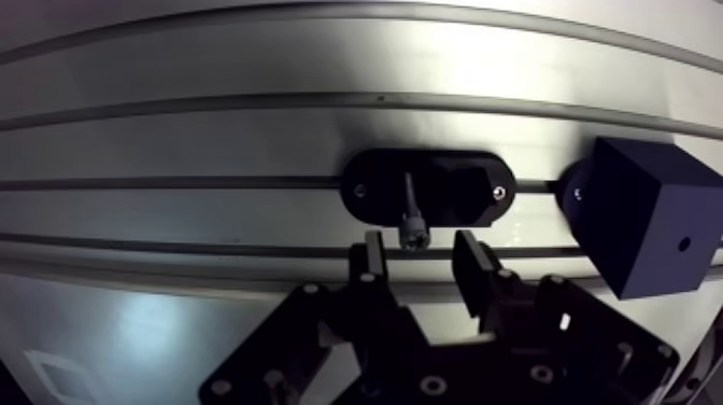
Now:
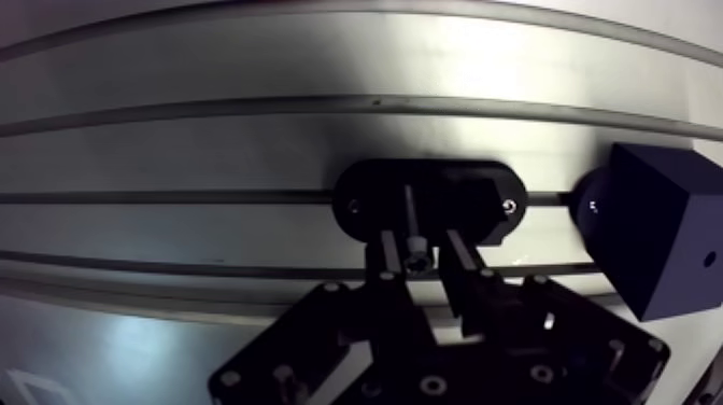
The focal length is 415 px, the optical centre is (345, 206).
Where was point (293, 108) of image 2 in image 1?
[305, 103]
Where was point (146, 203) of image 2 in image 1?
[168, 188]
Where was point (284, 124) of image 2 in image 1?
[297, 117]
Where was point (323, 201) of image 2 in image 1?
[331, 186]
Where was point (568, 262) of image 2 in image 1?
[555, 245]
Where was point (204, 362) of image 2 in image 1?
[218, 336]
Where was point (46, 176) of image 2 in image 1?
[70, 164]
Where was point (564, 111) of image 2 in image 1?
[552, 108]
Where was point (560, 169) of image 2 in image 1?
[546, 160]
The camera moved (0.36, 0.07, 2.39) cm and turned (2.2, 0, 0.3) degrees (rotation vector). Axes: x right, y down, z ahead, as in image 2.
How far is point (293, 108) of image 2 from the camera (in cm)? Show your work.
Same point in image 1: (305, 103)
Lens distortion: small
Without the rotation = (305, 103) rotated by (-2.2, 0, -0.3) degrees = (305, 120)
Parallax in x = 305 - 293 = 12 px
Pixels from centre = 305 - 345 = -40 px
Depth = (focal length · move right - pixels from centre · move ahead) / parallax = (415 · 0.36 - (-40) · 2.39) / 12 = (149.4 - (-95.6)) / 12 = 245 / 12 = 20.4 cm
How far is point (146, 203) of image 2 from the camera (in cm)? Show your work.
Same point in image 1: (168, 188)
Lens distortion: too large to triangulate
Depth ≈ 22.4 cm
